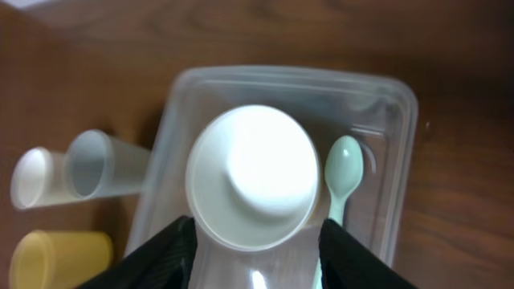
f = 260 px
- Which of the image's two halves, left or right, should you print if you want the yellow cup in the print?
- Left.
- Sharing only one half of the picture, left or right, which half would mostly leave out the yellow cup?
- Right.
